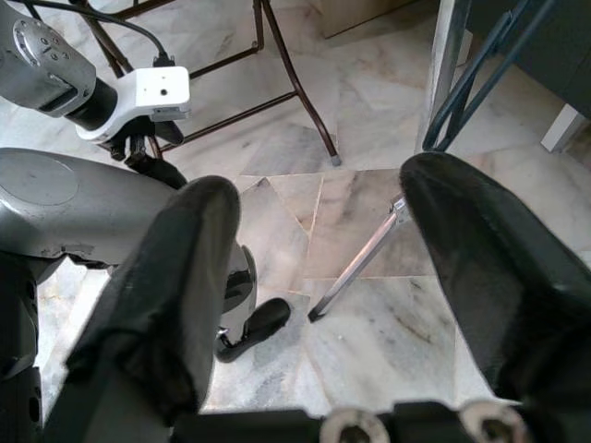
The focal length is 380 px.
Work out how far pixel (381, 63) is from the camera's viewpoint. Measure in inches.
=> 47.2 inches
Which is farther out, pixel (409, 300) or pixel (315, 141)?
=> pixel (315, 141)
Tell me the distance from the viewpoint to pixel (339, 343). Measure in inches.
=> 31.3 inches
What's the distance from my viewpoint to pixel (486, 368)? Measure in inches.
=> 2.9 inches
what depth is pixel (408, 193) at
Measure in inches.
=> 3.8 inches
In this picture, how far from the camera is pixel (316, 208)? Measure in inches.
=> 38.3 inches
